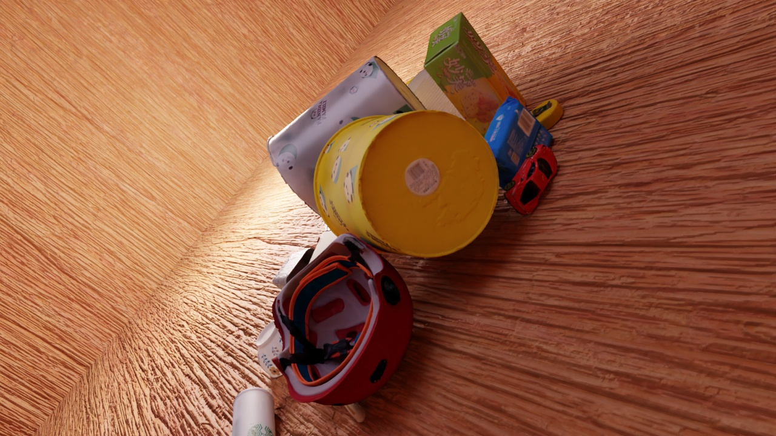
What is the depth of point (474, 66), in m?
0.90
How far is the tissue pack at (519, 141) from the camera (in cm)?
82.3
